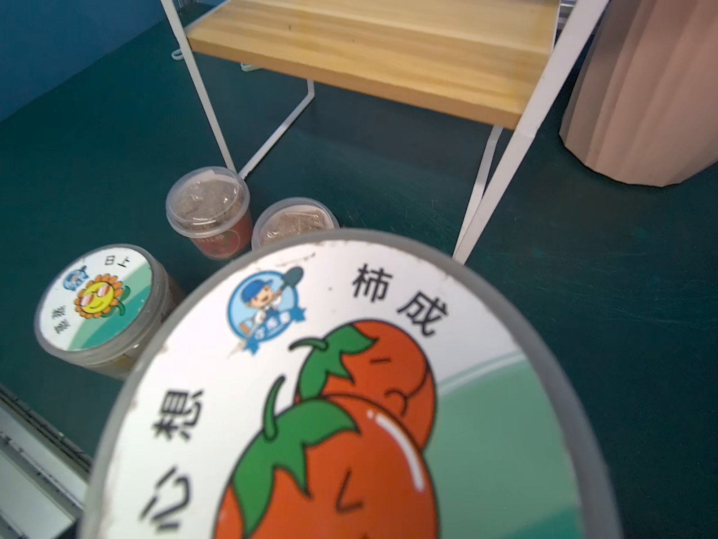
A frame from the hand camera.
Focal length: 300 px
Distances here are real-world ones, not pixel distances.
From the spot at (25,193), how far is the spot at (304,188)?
38.5 cm.

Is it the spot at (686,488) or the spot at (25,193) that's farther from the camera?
The spot at (25,193).

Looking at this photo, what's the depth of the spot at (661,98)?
30.4 cm.

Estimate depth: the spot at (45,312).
19.5 cm.

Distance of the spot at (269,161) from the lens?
41.1 cm.

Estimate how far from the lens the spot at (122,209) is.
35.8 cm.

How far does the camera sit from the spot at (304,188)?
38.8 cm.

